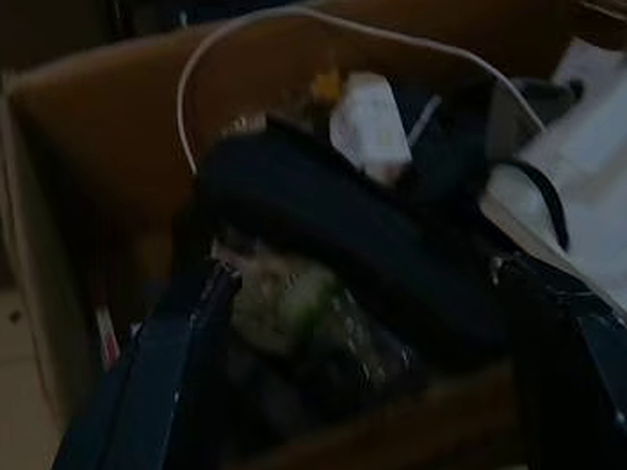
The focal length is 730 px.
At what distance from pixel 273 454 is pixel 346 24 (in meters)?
0.32

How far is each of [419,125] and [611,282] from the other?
6.43 inches

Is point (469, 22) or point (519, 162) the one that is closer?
point (519, 162)

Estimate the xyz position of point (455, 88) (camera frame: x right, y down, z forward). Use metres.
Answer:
(0.111, -0.116, 0.563)

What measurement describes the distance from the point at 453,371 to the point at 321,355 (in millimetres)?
76

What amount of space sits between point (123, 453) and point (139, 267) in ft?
1.67

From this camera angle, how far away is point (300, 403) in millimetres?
357

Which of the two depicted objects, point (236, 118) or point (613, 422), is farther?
point (236, 118)

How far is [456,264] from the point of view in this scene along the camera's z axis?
39.2 cm

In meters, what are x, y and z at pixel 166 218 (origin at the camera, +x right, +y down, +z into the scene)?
(-0.115, -0.014, 0.573)

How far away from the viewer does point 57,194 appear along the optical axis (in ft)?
1.67

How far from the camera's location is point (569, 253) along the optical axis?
389 mm

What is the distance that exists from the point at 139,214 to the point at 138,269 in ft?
0.14

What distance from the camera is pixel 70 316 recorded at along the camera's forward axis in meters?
0.42

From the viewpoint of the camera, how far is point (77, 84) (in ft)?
1.55

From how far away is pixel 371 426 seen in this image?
303mm

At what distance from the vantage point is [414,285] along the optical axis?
0.37m

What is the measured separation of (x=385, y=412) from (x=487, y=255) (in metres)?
0.13

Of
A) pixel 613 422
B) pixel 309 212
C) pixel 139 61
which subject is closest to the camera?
pixel 613 422

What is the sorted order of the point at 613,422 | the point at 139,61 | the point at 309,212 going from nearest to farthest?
1. the point at 613,422
2. the point at 309,212
3. the point at 139,61

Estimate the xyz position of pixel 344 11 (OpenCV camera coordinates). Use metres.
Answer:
(0.023, -0.163, 0.518)

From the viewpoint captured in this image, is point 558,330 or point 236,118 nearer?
point 558,330

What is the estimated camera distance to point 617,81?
1.436 feet
